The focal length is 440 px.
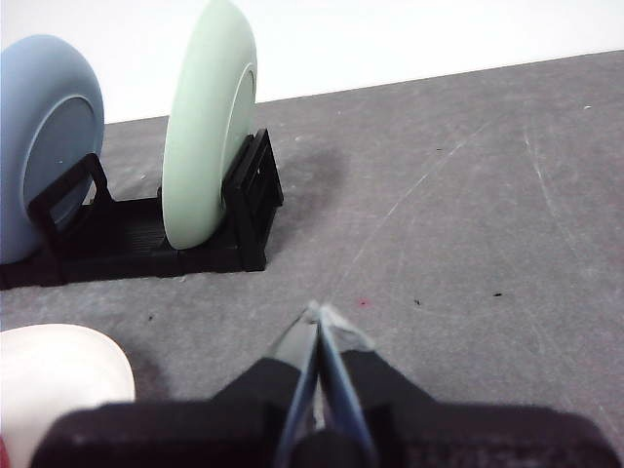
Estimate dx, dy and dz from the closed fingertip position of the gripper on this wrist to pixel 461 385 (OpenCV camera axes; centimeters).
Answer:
(7.8, 5.9, 11.0)

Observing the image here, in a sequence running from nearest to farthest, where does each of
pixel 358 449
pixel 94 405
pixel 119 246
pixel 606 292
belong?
pixel 358 449, pixel 94 405, pixel 606 292, pixel 119 246

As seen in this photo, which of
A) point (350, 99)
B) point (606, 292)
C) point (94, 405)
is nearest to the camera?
point (94, 405)

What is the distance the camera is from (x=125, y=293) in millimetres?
362

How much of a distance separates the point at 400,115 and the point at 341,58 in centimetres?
19.3

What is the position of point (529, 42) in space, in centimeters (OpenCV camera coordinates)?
(33.3, -30.2, 70.0)

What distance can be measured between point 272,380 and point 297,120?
605 millimetres

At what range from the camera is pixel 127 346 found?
31.0 cm

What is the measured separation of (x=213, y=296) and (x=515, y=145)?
352 millimetres

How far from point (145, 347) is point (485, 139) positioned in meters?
0.407

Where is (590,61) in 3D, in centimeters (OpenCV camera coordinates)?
(41.2, -26.1, 67.1)

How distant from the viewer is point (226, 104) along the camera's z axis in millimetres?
294

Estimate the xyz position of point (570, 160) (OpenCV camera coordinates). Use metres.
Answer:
(0.243, -0.070, 0.429)

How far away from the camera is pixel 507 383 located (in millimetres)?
240

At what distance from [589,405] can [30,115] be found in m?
0.395

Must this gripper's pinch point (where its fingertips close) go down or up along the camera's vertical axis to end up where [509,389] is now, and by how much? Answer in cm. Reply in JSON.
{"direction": "down", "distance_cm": 5.8}

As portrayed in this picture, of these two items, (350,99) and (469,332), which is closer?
(469,332)

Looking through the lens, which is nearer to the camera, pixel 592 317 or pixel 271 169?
pixel 592 317

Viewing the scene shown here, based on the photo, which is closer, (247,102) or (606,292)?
(606,292)

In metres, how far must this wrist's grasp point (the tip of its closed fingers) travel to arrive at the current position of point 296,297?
0.194

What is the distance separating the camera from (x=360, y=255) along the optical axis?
356 mm

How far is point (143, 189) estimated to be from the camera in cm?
53.3

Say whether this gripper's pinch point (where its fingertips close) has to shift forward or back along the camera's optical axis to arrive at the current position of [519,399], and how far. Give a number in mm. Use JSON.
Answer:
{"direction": "forward", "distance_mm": 98}

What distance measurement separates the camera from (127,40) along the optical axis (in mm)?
727

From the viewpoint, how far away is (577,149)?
1.456 ft

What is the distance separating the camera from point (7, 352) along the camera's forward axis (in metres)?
0.294

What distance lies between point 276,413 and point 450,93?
659 mm
